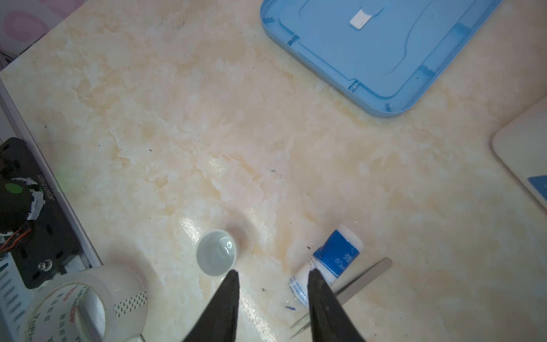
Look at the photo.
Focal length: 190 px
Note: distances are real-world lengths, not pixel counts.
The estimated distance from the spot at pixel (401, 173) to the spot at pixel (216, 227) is 23.2 centimeters.
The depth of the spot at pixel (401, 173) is 22.8 centimeters.
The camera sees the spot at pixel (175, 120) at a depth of 27.1 centimeters.
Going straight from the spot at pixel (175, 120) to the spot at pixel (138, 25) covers 17.7 centimeters.
